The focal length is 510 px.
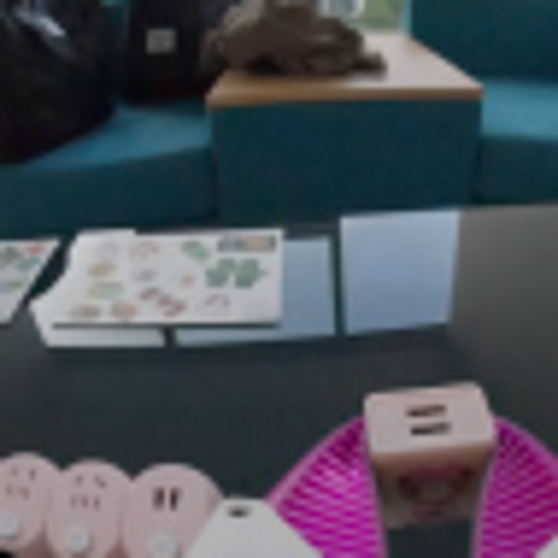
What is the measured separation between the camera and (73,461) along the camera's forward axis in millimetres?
306

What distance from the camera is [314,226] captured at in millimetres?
538

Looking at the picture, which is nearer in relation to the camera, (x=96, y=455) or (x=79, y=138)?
(x=96, y=455)

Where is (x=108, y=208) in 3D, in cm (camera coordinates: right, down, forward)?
(-31.5, -11.6, 89.4)

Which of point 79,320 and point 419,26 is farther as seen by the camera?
point 419,26

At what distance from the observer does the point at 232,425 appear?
32.6 cm

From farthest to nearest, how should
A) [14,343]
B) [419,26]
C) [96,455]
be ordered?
[419,26] > [14,343] > [96,455]

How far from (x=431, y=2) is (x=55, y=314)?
51.59 inches

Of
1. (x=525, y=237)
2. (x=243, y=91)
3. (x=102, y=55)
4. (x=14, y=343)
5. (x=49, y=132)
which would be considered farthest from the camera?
(x=102, y=55)

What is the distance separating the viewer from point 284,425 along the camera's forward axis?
322mm

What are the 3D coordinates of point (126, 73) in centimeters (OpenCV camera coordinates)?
(-41.2, -49.1, 118.8)

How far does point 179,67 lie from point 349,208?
601 millimetres

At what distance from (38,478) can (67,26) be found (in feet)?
3.42

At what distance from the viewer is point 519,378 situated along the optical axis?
32.6cm

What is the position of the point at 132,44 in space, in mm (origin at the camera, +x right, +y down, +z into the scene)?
(-397, -556, 1152)

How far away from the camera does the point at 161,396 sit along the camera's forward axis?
35.2 centimetres

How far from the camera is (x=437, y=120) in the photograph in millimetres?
789

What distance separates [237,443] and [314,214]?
61.6cm

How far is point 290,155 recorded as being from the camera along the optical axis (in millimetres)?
827

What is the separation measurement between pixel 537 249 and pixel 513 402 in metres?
0.21

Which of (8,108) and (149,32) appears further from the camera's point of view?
(149,32)

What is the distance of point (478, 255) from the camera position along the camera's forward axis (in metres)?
0.46

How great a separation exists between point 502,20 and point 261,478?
145.2 centimetres
